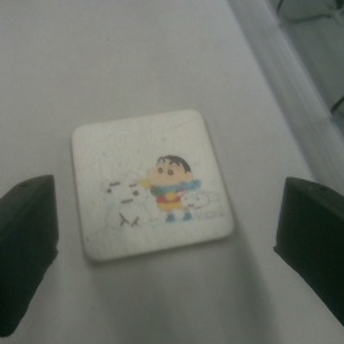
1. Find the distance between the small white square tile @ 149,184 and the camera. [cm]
It's 13.2 cm away.
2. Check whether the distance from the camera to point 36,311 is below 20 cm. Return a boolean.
true
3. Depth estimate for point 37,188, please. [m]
About 0.081 m.
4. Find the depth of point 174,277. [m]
Close to 0.121 m.
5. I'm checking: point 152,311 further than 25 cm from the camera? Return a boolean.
false
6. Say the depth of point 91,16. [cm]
I'd say 16.0 cm.
